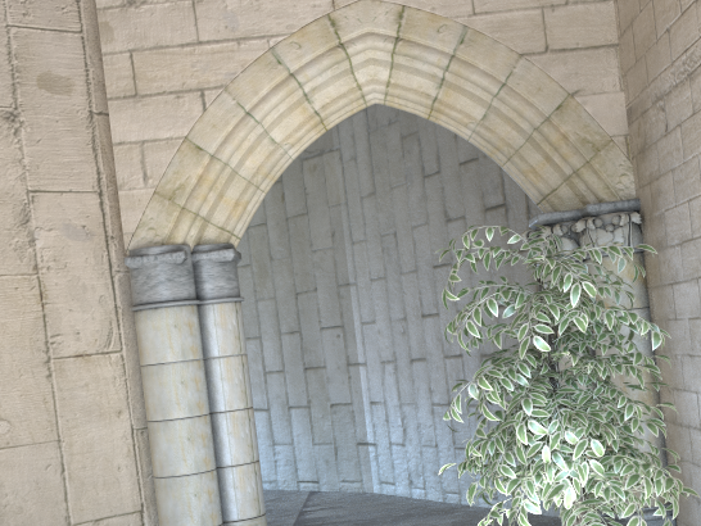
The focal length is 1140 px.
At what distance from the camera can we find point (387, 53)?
4.83m

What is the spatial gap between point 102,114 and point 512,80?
1734mm

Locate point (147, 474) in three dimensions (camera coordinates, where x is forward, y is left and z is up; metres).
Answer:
(4.81, 0.86, -0.90)

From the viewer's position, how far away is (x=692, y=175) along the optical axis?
3.88 meters

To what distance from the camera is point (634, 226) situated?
463 cm

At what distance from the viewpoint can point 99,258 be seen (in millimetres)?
4809

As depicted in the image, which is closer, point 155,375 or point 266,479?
point 155,375

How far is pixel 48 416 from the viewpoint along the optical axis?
4.56 m

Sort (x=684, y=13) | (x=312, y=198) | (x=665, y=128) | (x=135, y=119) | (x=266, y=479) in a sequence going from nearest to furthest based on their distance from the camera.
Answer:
(x=684, y=13) < (x=665, y=128) < (x=135, y=119) < (x=312, y=198) < (x=266, y=479)

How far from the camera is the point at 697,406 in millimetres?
4077

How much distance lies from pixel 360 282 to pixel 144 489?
4.85 meters

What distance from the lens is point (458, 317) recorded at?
3684 millimetres

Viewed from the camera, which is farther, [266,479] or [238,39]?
[266,479]

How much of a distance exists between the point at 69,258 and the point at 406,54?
1.62 m

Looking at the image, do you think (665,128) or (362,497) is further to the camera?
(362,497)

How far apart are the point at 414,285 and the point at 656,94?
4588mm

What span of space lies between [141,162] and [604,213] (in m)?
1.91

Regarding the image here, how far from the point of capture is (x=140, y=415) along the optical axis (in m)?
4.83

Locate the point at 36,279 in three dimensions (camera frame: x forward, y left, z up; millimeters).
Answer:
(4616, 1257, -68)

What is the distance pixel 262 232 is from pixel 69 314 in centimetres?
587

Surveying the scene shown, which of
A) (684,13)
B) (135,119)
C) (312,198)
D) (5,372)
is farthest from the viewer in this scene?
(312,198)

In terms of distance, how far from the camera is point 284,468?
1044 centimetres

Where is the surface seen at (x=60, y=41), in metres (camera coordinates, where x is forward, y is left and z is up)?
(4.83, 1.20, 0.91)
